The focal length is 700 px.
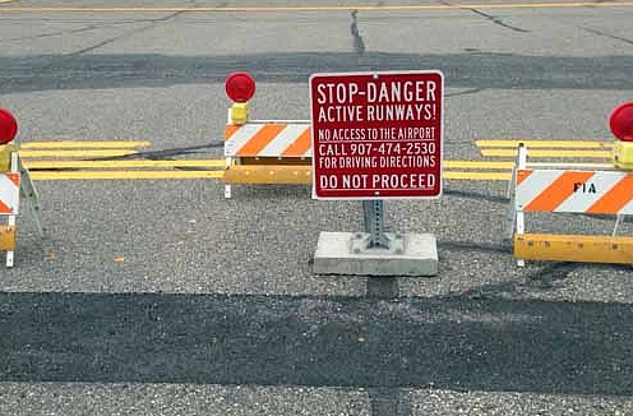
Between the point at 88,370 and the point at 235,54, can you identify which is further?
the point at 235,54

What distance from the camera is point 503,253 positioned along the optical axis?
16.7 feet

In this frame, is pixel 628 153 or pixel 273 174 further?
pixel 273 174

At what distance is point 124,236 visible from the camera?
5.45 meters

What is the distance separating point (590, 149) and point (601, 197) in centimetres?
289

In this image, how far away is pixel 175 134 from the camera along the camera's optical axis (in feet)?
27.1

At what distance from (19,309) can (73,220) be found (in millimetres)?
1538

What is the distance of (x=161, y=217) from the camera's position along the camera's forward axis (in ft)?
19.1

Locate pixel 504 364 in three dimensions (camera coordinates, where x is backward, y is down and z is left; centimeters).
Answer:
(-371, 82, -99)

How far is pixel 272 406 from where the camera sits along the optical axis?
3390 millimetres

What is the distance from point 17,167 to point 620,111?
167 inches

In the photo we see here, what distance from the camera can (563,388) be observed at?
352 cm

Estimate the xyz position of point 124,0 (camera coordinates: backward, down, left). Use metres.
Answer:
(-25.60, -7.68, 7.11)

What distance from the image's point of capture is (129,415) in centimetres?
334

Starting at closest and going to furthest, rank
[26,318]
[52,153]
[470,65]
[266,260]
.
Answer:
1. [26,318]
2. [266,260]
3. [52,153]
4. [470,65]

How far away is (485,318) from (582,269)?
1.06m

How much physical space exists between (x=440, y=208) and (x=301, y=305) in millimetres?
2080

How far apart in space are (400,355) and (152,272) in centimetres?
192

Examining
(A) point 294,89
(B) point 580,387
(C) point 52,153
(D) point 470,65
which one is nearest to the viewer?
(B) point 580,387

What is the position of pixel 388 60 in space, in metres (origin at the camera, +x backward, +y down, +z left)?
(-12.86, -2.72, -1.33)

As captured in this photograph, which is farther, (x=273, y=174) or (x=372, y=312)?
(x=273, y=174)

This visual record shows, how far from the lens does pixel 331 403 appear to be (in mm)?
3399

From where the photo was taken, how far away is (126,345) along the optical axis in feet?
12.9
